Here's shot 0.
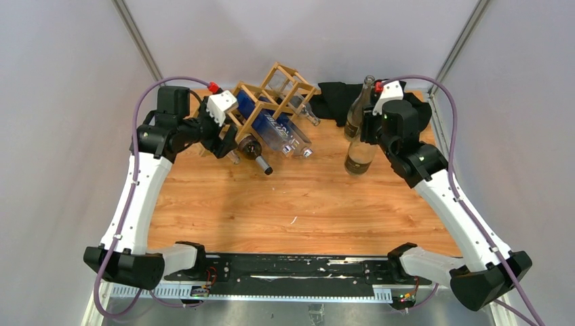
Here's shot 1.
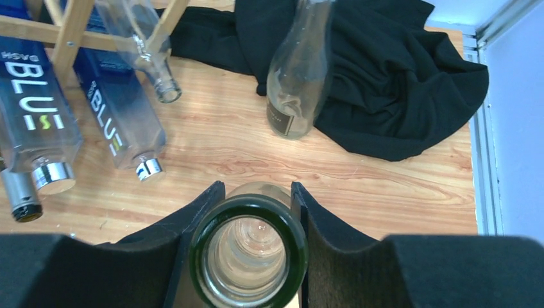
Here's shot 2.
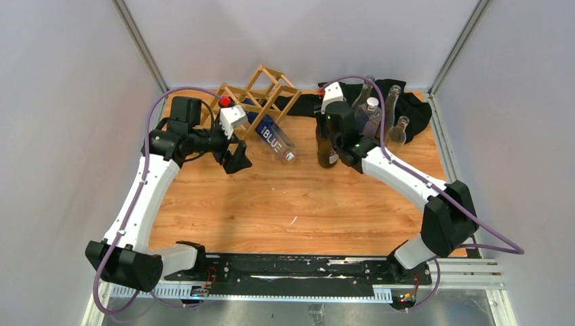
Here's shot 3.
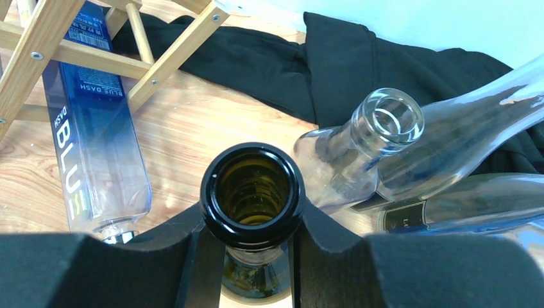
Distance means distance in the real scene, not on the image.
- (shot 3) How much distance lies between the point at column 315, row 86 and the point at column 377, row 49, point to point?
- About 5.0 inches.
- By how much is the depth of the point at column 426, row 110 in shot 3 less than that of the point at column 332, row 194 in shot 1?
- 8.7 inches.
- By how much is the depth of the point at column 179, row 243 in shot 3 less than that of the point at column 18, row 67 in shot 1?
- 9.4 inches.
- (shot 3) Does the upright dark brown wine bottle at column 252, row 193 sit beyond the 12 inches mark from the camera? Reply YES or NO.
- NO.
